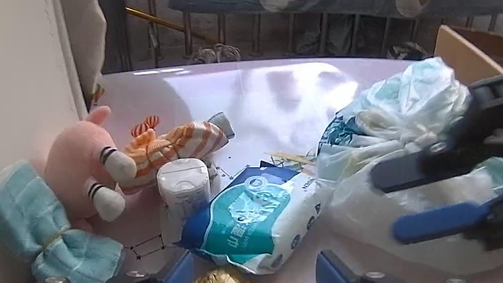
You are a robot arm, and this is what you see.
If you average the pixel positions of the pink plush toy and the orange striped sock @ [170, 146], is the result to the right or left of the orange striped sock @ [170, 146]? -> left
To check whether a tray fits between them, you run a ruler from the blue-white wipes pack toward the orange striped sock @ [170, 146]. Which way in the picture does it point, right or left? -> left
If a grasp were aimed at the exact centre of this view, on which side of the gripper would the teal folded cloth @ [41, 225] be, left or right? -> left
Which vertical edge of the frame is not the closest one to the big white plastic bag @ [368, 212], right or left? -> left
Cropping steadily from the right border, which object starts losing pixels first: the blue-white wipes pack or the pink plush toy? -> the blue-white wipes pack
